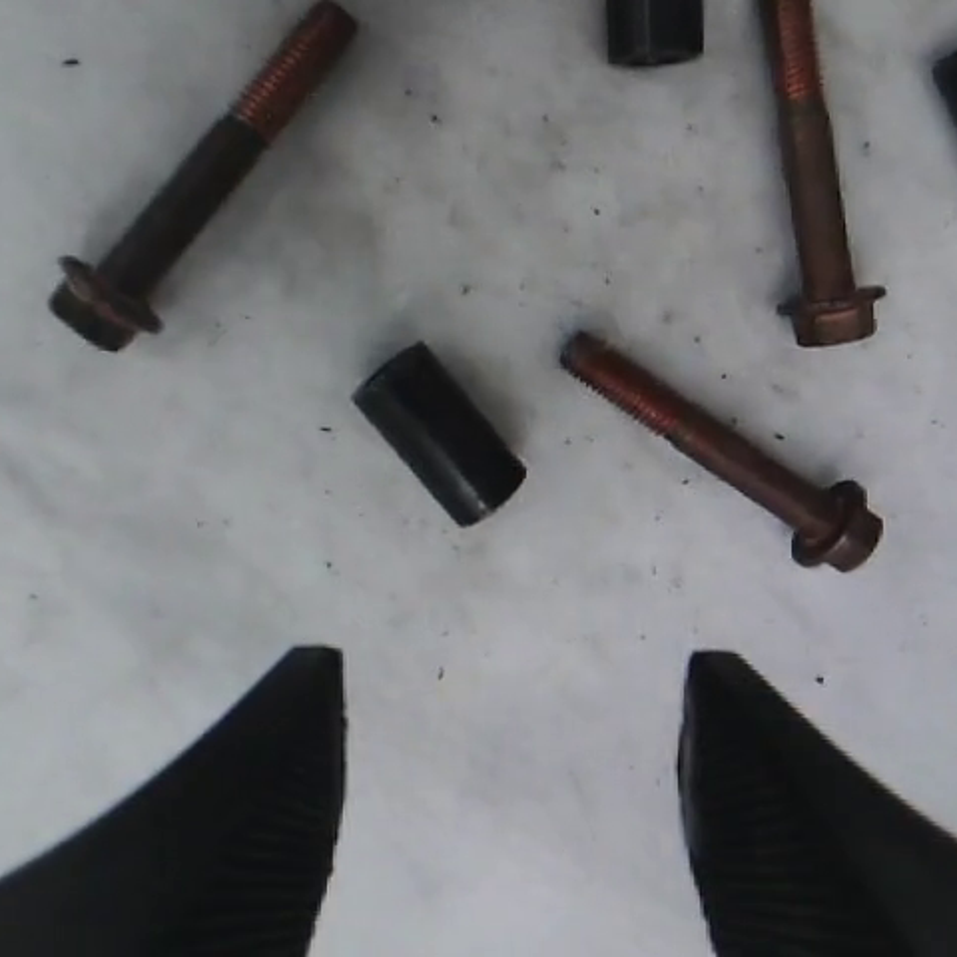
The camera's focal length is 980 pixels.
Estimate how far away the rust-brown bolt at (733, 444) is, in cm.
19.5
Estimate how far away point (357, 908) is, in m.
0.219
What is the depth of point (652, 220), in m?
0.194
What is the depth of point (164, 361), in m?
0.189
